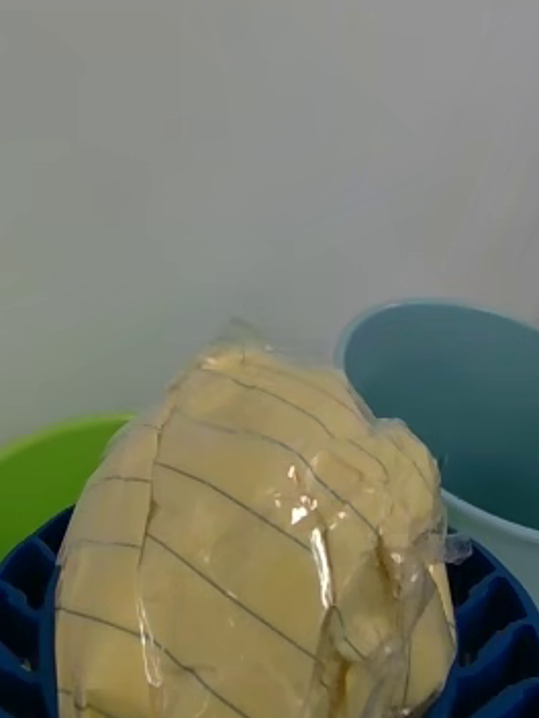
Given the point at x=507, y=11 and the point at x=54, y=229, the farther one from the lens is the point at x=507, y=11.
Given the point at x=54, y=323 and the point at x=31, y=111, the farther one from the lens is the point at x=54, y=323.
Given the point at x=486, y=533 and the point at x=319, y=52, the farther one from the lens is the point at x=319, y=52.
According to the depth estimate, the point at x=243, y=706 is 8.9 centimetres from the camera.
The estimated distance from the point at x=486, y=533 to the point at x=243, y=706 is 24.1 centimetres.
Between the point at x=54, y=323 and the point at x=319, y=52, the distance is 19.0 centimetres.
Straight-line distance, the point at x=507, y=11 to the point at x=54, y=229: 33.2 centimetres.
